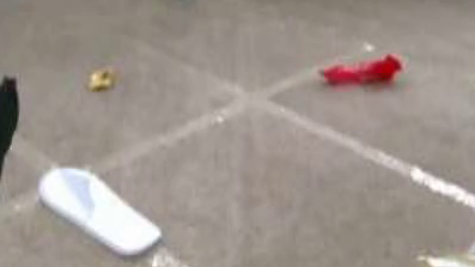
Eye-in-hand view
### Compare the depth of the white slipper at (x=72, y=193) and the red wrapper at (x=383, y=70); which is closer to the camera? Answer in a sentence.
Between the white slipper at (x=72, y=193) and the red wrapper at (x=383, y=70), the one more in the foreground is the white slipper.

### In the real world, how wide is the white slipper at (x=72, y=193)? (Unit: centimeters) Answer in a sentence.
To grasp the white slipper at (x=72, y=193), the gripper must open about 8 cm.

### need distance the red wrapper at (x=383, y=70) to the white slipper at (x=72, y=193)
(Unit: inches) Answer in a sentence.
The actual distance between the red wrapper at (x=383, y=70) and the white slipper at (x=72, y=193) is close to 36 in.

